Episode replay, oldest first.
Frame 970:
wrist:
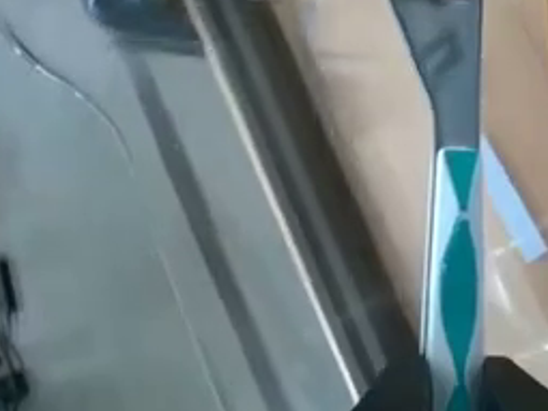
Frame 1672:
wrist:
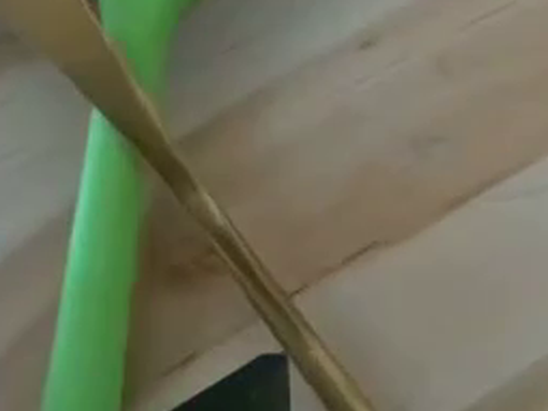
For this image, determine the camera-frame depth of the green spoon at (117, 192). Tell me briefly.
Maybe 0.132 m.
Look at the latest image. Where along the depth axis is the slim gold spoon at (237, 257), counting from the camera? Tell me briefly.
Approximately 0.146 m.
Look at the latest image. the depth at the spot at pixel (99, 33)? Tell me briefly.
Looks like 0.126 m.
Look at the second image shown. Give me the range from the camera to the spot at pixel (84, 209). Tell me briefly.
Close to 0.133 m.
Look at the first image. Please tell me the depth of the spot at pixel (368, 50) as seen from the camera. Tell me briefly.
0.248 m.
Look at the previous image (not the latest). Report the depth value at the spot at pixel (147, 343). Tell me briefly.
1.942 m from the camera.
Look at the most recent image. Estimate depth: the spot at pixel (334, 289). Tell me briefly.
The depth is 0.149 m.
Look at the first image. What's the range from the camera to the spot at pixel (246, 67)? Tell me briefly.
Somewhere near 0.272 m.
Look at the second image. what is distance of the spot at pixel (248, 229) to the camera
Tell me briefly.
I'd estimate 0.146 m.
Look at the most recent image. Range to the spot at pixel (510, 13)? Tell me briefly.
Maybe 0.143 m.
